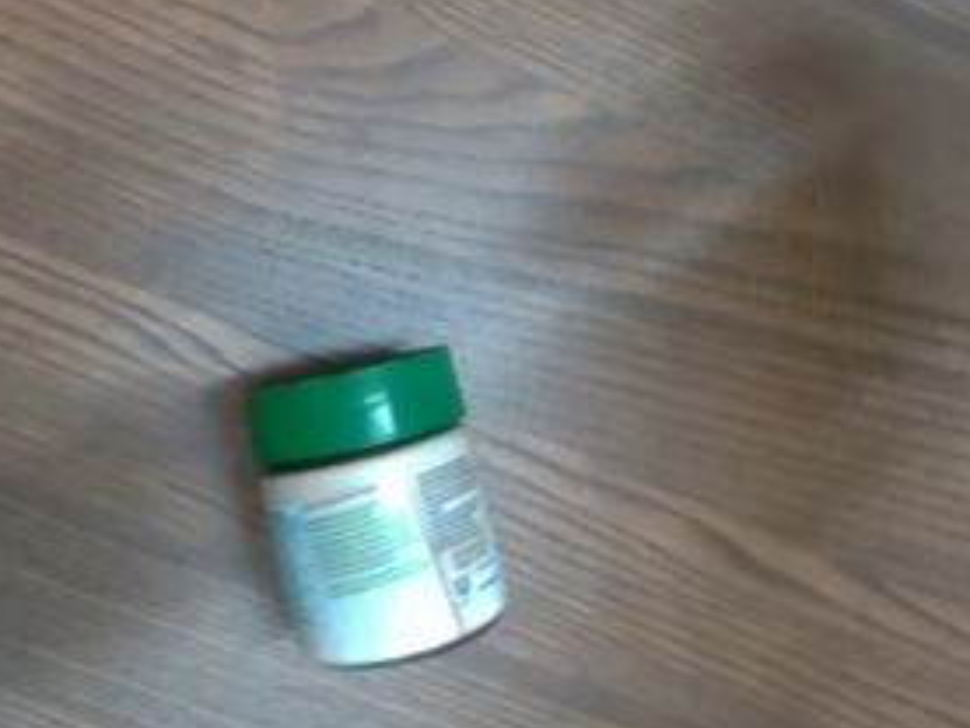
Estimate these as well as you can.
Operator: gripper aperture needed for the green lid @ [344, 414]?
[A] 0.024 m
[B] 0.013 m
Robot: A
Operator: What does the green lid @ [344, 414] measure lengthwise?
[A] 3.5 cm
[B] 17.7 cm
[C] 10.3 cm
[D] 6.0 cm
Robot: D
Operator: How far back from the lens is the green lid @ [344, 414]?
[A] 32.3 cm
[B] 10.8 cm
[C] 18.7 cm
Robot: A
